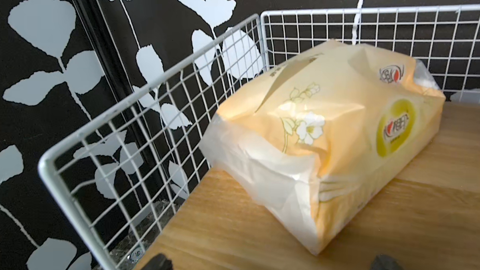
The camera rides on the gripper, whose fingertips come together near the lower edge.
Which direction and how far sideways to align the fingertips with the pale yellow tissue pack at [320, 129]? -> right: 22 millimeters
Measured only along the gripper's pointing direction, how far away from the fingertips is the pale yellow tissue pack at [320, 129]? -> around 39 millimeters
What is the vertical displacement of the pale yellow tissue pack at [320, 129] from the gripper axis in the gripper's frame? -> up: 29 millimeters
